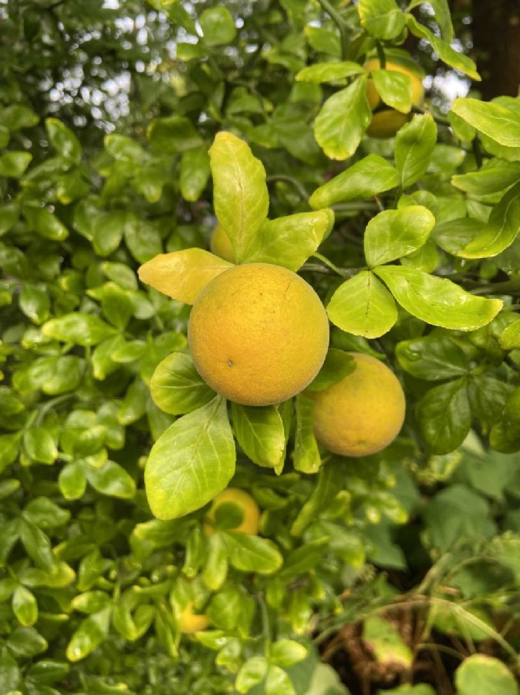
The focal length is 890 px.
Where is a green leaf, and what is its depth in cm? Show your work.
Location: (238, 191)
Edge pixels: (229, 133), (246, 256)
Size in the image = sqrt((246 - 229)**2 + (256 - 133)**2) = 124 px
Real size ~ 4.0 cm
Distance from the camera = focal length * real size / size in the image = 890 * 4.0 / 124 = 28.7 cm
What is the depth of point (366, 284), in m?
0.276
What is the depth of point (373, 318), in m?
0.267
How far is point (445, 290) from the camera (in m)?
0.268
